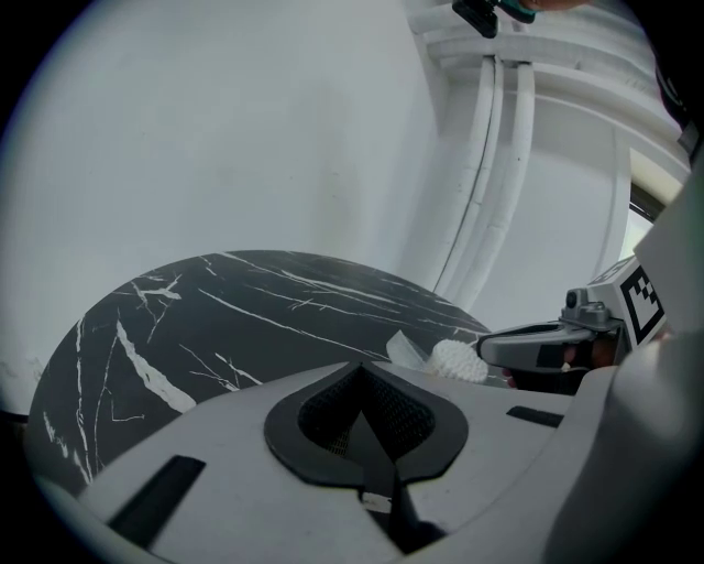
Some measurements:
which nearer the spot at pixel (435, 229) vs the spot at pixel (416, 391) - The spot at pixel (416, 391)
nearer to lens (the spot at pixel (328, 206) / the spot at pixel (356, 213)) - The spot at pixel (328, 206)
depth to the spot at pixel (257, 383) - 0.130 metres
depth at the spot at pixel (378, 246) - 0.808 metres
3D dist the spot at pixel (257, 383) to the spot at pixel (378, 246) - 0.762 metres
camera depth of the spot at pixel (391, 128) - 0.534 metres
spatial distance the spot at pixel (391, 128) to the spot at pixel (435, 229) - 0.499 metres
